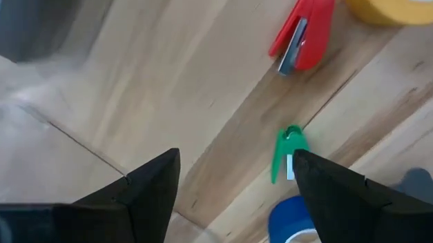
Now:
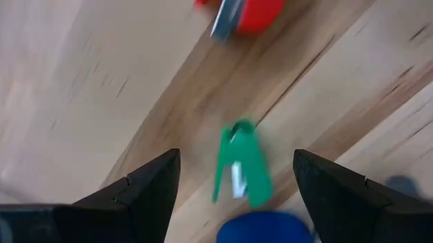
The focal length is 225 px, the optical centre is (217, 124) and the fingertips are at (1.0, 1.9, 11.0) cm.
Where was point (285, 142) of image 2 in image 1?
[324, 141]
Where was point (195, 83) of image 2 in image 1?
[260, 101]
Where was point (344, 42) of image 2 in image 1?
[364, 72]
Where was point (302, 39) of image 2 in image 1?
[335, 70]
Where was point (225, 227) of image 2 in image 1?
[278, 207]
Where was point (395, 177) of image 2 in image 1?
[414, 168]
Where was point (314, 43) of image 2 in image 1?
[343, 73]
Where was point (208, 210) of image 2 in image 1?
[267, 190]
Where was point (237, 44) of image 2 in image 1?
[291, 76]
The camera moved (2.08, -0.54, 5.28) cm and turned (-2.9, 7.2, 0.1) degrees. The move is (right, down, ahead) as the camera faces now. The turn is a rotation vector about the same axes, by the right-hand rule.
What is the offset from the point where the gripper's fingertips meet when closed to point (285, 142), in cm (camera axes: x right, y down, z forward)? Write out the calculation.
Same point in image 1: (324, 141)
Lens distortion: small
With the camera's turn undone = (324, 141) rotated by (2.9, -7.2, -0.1) degrees = (291, 129)
Shift in y = 129 − 142 = -13 px
Pixels from centre = 129 − 124 = 5 px
Depth = (focal length × move down − pixels from centre × move ahead) ÷ shift = (225 × (-0.54) − 5 × 5.28) ÷ (-13) = (-121.5 − 26.4) ÷ (-13) = -147.9 ÷ (-13) = 11.4 cm
Right of the camera = (x − centre x) × depth ÷ focal length = (285 − 217) × 11.4 ÷ 225 = 3.4 cm
Down from the camera = (y − centre y) × depth ÷ focal length = (142 − 124) × 11.4 ÷ 225 = 0.9 cm
From the fingertips = (right, down, depth) − fingertips = (3.4, 0.9, 11.4) − (1.0, 1.9, 11.0) = (2.4, -1.0, 0.4) cm
Would closing now pinch that exact spot? maybe
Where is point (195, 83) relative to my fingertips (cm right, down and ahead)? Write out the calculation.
Same point in image 1: (260, 101)
Lens distortion: small
With the camera's turn undone = (260, 101) rotated by (2.9, -7.2, -0.1) degrees = (231, 90)
Shift in x = 231 − 195 = 36 px
Pixels from centre = 231 − 217 = 14 px
Depth = (focal length × move right − pixels from centre × move ahead) ÷ shift = (225 × 2.08 − 14 × 5.28) ÷ 36 = (468 − 73.92) ÷ 36 = 394.08 ÷ 36 = 10.9 cm
Right of the camera = (x − centre x) × depth ÷ focal length = (195 − 217) × 10.9 ÷ 225 = -1.1 cm
Down from the camera = (y − centre y) × depth ÷ focal length = (83 − 124) × 10.9 ÷ 225 = -2.0 cm
From the fingertips = (right, down, depth) − fingertips = (-1.1, -2.0, 10.9) − (1.0, 1.9, 11.0) = (-2.1, -3.9, -0.1) cm
Would closing now pinch that exact spot? no
